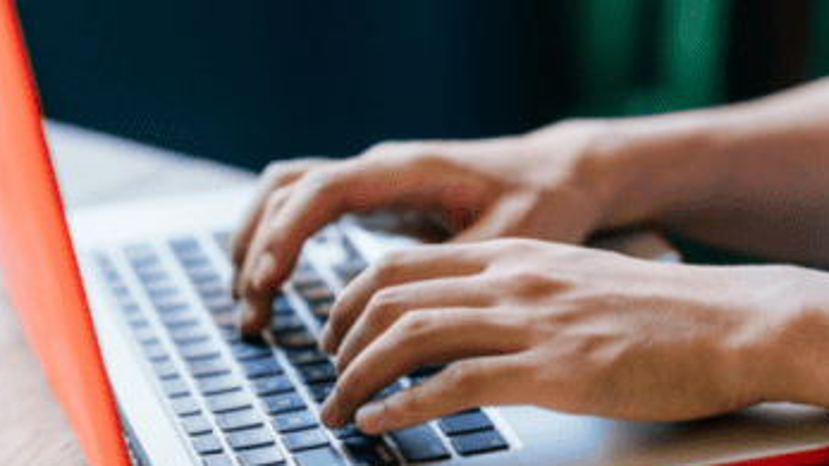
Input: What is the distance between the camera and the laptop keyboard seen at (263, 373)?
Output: The depth is 64.7 cm.
